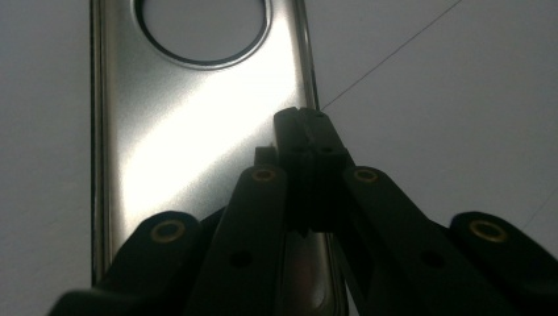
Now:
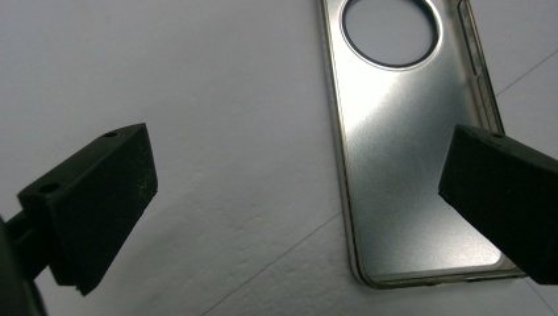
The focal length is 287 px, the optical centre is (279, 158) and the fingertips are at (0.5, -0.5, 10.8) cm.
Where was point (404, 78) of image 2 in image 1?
[222, 77]
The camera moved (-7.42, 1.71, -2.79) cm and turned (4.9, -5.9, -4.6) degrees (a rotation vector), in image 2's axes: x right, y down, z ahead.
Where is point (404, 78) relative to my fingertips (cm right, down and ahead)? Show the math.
Same point in image 1: (222, 77)
Lens distortion: small
With the camera's turn undone = (222, 77) rotated by (-4.9, 5.9, 4.6) degrees = (258, 101)
Disparity in x = 258 − 404 = -146 px
Pixels from centre = 258 − 279 = -21 px
Depth = (focal length × move right − pixels from centre × move ahead) / disparity = (287 × (-7.42) − (-21) × (-2.79)) / (-146) = (-2129.54 − 58.59) / (-146) = -2188.13 / (-146) = 15.0 cm
Right of the camera = (x − centre x) × depth / focal length = (404 − 279) × 15.0 / 287 = 6.5 cm
Down from the camera = (y − centre y) × depth / focal length = (78 − 158) × 15.0 / 287 = -4.2 cm
Offset = (right, down, depth) − fingertips = (6.5, -4.2, 15.0) − (0.5, -0.5, 10.8) = (6.0, -3.7, 4.2) cm
Between the fingers? no
